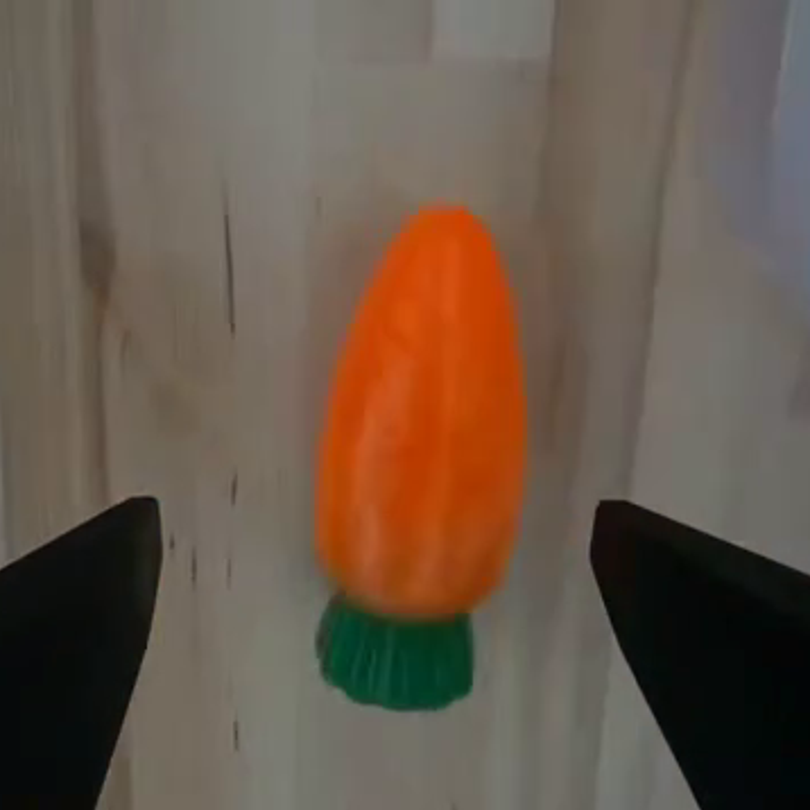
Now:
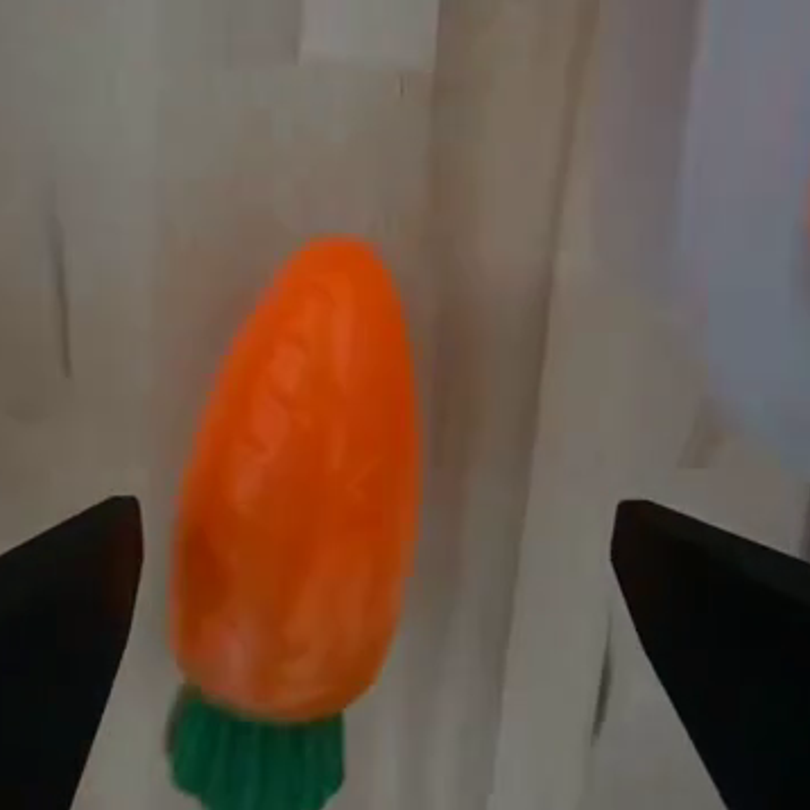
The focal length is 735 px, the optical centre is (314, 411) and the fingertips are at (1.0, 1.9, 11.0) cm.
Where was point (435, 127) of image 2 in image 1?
[550, 110]
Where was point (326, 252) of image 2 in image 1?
[437, 218]
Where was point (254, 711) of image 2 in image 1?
[389, 609]
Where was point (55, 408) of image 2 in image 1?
[223, 365]
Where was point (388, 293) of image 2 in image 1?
[490, 252]
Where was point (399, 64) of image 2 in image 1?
[518, 57]
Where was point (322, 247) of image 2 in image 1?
[432, 214]
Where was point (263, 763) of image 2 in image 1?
[396, 656]
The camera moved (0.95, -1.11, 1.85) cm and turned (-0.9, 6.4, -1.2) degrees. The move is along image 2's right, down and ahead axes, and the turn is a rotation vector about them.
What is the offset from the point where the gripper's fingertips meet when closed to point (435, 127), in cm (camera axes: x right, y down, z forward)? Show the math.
In image 1: (550, 110)
Lens distortion: small
Without the rotation = (550, 110) rotated by (0.9, -6.4, 1.2) degrees = (470, 110)
Disparity in x = 470 − 435 = 35 px
Pixels from centre = 470 − 314 = 156 px
Depth = (focal length × move right − pixels from centre × move ahead) ÷ disparity = (735 × 0.95 − 156 × 1.85) ÷ 35 = (698.25 − 288.6) ÷ 35 = 409.65 ÷ 35 = 11.7 cm
Right of the camera = (x − centre x) × depth ÷ focal length = (435 − 314) × 11.7 ÷ 735 = 1.9 cm
Down from the camera = (y − centre y) × depth ÷ focal length = (127 − 411) × 11.7 ÷ 735 = -4.5 cm
Offset = (right, down, depth) − fingertips = (1.9, -4.5, 11.7) − (1.0, 1.9, 11.0) = (0.9, -6.4, 0.7) cm
If I closed now, would that point be between the fingertips? no
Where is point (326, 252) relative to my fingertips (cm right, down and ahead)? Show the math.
In image 1: (437, 218)
Lens distortion: small
Without the rotation = (437, 218) rotated by (0.9, -6.4, 1.2) degrees = (358, 210)
Disparity in y = 210 − 252 = -42 px
Pixels from centre = 210 − 411 = -201 px
Depth = (focal length × move down − pixels from centre × move ahead) ÷ disparity = (735 × (-1.11) − (-201) × 1.85) ÷ (-42) = (-815.85 − (-371.85)) ÷ (-42) = -444 ÷ (-42) = 10.6 cm
Right of the camera = (x − centre x) × depth ÷ focal length = (326 − 314) × 10.6 ÷ 735 = 0.2 cm
Down from the camera = (y − centre y) × depth ÷ focal length = (252 − 411) × 10.6 ÷ 735 = -2.3 cm
Offset = (right, down, depth) − fingertips = (0.2, -2.3, 10.6) − (1.0, 1.9, 11.0) = (-0.8, -4.2, -0.4) cm
If I closed now, would that point be between the fingertips? no
